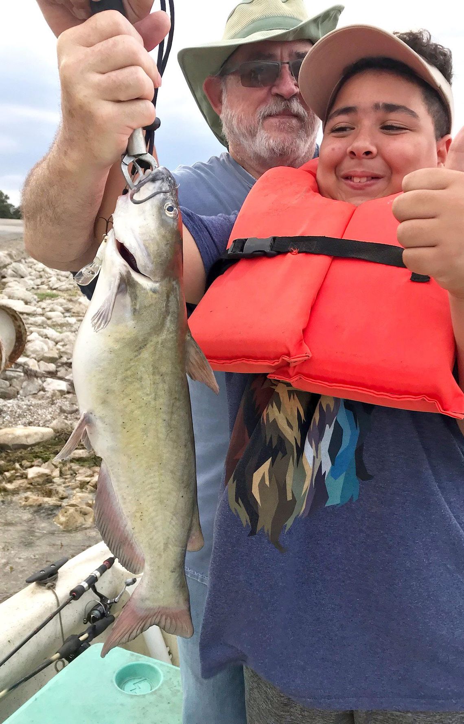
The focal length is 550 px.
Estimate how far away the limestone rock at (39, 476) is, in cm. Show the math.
Edges: (27, 475), (51, 475)
Physical size: about 34.7 cm
Size in pixels = 51 - 27 = 24 px
Distance = focal length * physical size / size in pixels = 550 * 34.7 / 24 = 795.2 cm
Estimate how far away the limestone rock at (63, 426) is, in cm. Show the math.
Edges: (48, 425), (74, 425)
Physical size: about 43.0 cm
Size in pixels = 74 - 48 = 26 px
Distance = focal length * physical size / size in pixels = 550 * 43.0 / 26 = 909.6 cm
